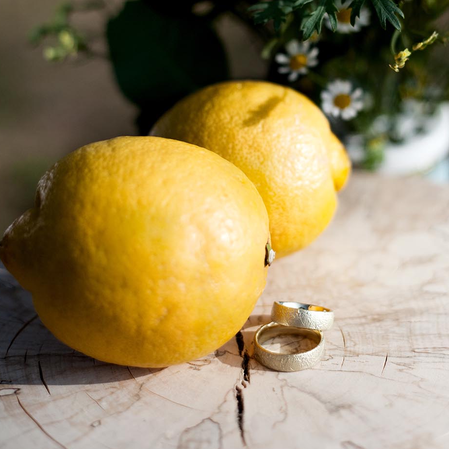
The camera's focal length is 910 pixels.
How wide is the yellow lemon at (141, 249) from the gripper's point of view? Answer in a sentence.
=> Measured across, the yellow lemon at (141, 249) comes to 71 mm.
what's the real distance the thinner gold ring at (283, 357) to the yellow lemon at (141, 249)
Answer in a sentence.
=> The thinner gold ring at (283, 357) and the yellow lemon at (141, 249) sit about 68 mm from each other.
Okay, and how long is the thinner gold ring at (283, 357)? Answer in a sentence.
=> The length of the thinner gold ring at (283, 357) is about 23 mm.
